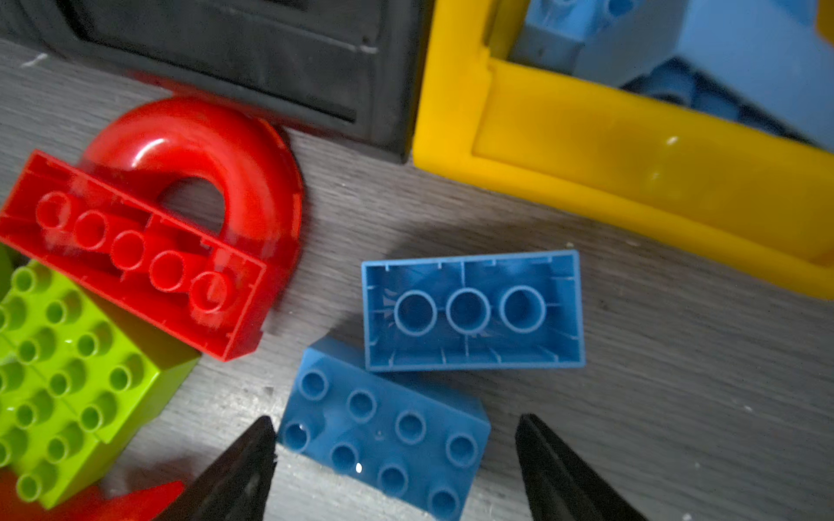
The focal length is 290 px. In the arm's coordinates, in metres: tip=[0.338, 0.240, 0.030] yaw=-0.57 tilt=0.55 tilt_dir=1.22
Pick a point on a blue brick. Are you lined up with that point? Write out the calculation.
Blue brick: at (395, 431)
Where the gripper would land: (396, 429)
Gap right in the picture ~ 0.001 m
Gap up in the picture ~ 0.003 m
Picture right, in the arm's axes = (cos(yaw), sin(yaw)) = (cos(-0.57), sin(-0.57)) = (0.842, -0.540)
Picture up, in the arm's axes = (-sin(yaw), cos(yaw)) = (0.540, 0.842)
Move = gap right * picture right + gap up * picture up = 0.001 * (0.842, -0.540) + 0.003 * (0.540, 0.842) = (0.002, 0.002) m
New position = tip + move = (0.338, 0.240) + (0.002, 0.002) = (0.340, 0.242) m
Length of the move = sqrt(0.002**2 + 0.002**2) = 0.003 m
Lined up (within 0.02 m)? 0.003 < 0.02, so yes
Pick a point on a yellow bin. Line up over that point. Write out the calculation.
Yellow bin: at (548, 138)
Where the gripper would land: (396, 429)
Gap right in the picture ~ 0.040 m
Gap up in the picture ~ 0.076 m
Picture right, in the arm's axes = (cos(yaw), sin(yaw)) = (cos(-0.57), sin(-0.57)) = (0.842, -0.540)
Picture up, in the arm's axes = (-sin(yaw), cos(yaw)) = (0.540, 0.842)
Move = gap right * picture right + gap up * picture up = 0.040 * (0.842, -0.540) + 0.076 * (0.540, 0.842) = (0.075, 0.042) m
New position = tip + move = (0.338, 0.240) + (0.075, 0.042) = (0.413, 0.282) m
Length of the move = sqrt(0.075**2 + 0.042**2) = 0.086 m
Already lined up (within 0.02 m)? 0.086 >= 0.02, so no
